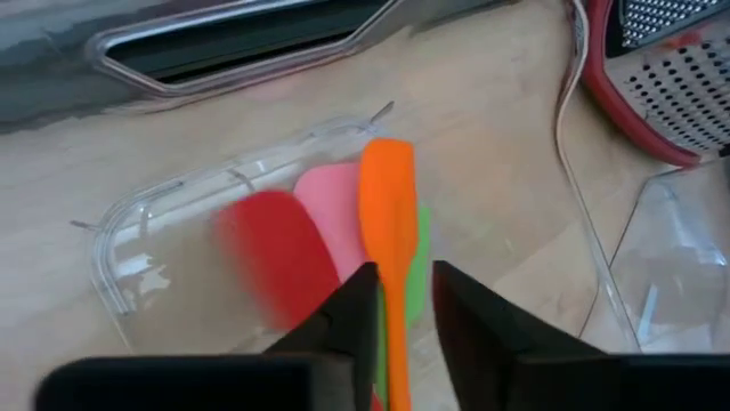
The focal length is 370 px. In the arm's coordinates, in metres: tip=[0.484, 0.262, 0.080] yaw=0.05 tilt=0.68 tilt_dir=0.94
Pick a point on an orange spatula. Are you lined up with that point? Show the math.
Orange spatula: pixel (388, 228)
Going straight down, the gripper lands at: (322, 272)
Error right in the picture ≈ 0.015 m
Error up in the picture ≈ 0.017 m
Picture right, in the arm's axes = (cos(yaw), sin(yaw)) = (cos(0.05), sin(0.05)) = (0.999, 0.050)
Picture up, in the arm's axes = (-sin(yaw), cos(yaw)) = (-0.050, 0.999)
Move = error right × picture right + error up × picture up = 0.015 × (0.999, 0.050) + 0.017 × (-0.050, 0.999) = (0.014, 0.018) m
New position = tip + move = (0.484, 0.262) + (0.014, 0.018) = (0.498, 0.280) m
Length of the move = √(0.014² + 0.018²) = 0.023 m
Lined up (within 0.02 m)? 0.023 ≥ 0.02, so no
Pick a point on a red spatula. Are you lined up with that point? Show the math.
Red spatula: pixel (274, 247)
Going straight down, the gripper lands at: (322, 272)
Error right in the picture ≈ -0.021 m
Error up in the picture ≈ 0.011 m
Picture right, in the arm's axes = (cos(yaw), sin(yaw)) = (cos(0.05), sin(0.05)) = (0.999, 0.050)
Picture up, in the arm's axes = (-sin(yaw), cos(yaw)) = (-0.050, 0.999)
Move = error right × picture right + error up × picture up = -0.021 × (0.999, 0.050) + 0.011 × (-0.050, 0.999) = (-0.022, 0.010) m
New position = tip + move = (0.484, 0.262) + (-0.022, 0.010) = (0.462, 0.272) m
Length of the move = √((-0.022)² + 0.010²) = 0.024 m
Lined up (within 0.02 m)? 0.024 ≥ 0.02, so no
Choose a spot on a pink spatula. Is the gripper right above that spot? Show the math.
Pink spatula: pixel (332, 217)
Going straight down, the gripper lands at: (322, 272)
Error right in the picture ≈ 0.001 m
Error up in the picture ≈ 0.024 m
Picture right, in the arm's axes = (cos(yaw), sin(yaw)) = (cos(0.05), sin(0.05)) = (0.999, 0.050)
Picture up, in the arm's axes = (-sin(yaw), cos(yaw)) = (-0.050, 0.999)
Move = error right × picture right + error up × picture up = 0.001 × (0.999, 0.050) + 0.024 × (-0.050, 0.999) = (0.000, 0.024) m
New position = tip + move = (0.484, 0.262) + (0.000, 0.024) = (0.484, 0.286) m
Length of the move = √(0.000² + 0.024²) = 0.024 m
Lined up (within 0.02 m)? 0.024 ≥ 0.02, so no
